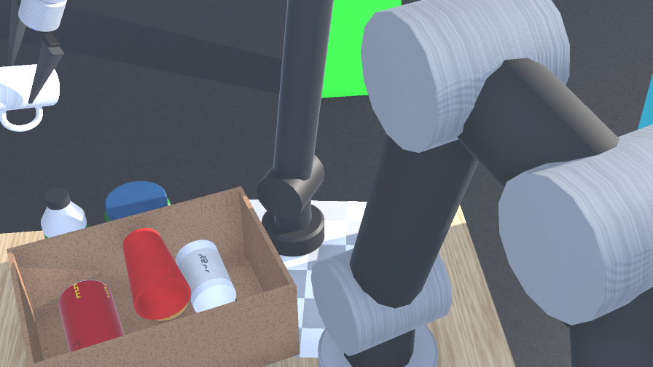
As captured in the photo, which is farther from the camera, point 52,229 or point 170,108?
point 170,108

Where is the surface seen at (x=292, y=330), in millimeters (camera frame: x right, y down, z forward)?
(-41, 176, 1007)

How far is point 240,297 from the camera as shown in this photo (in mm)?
1112

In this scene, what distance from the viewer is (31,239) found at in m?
1.21

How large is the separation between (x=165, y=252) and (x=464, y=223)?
0.45 metres

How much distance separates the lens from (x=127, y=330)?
42.11 inches

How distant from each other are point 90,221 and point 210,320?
145.8 centimetres

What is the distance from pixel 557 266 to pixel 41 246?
2.253 feet

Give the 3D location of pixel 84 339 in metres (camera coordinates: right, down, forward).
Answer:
(-0.282, 0.182, 0.975)

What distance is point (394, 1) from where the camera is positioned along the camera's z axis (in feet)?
8.44

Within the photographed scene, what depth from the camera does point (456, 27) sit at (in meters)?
0.59

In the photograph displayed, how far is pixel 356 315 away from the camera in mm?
871

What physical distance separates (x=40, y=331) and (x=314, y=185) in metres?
0.40

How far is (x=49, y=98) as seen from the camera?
1.28m

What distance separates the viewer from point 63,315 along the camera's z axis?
3.362 feet

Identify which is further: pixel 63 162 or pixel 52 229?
pixel 63 162

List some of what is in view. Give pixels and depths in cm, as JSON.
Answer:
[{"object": "can", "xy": [89, 314], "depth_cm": 100.2}, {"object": "bottle", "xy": [205, 275], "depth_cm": 102.0}, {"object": "cup", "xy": [150, 270], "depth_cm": 97.8}, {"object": "mug", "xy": [20, 92], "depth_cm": 123.7}]

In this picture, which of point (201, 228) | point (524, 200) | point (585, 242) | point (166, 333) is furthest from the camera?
point (201, 228)
